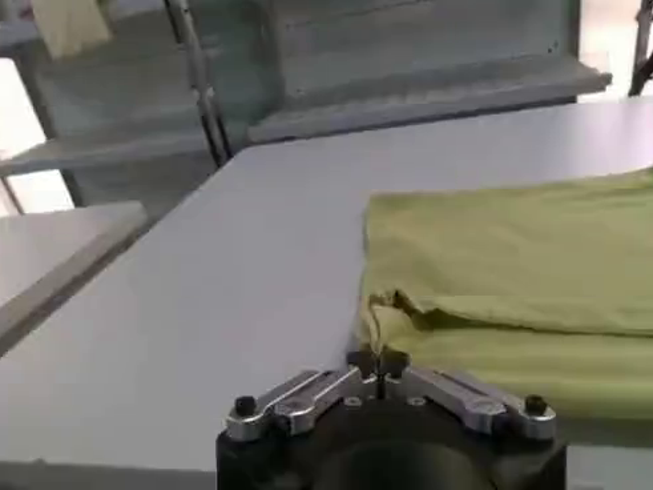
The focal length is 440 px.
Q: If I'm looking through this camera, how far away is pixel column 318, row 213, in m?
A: 0.465 meters
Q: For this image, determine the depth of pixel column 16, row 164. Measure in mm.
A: 1442 millimeters
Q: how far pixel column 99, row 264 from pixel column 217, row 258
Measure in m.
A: 0.196 meters
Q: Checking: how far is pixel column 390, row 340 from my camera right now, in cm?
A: 24.6 centimeters
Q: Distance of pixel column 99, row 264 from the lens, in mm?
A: 528 millimeters
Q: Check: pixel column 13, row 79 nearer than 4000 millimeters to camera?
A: yes
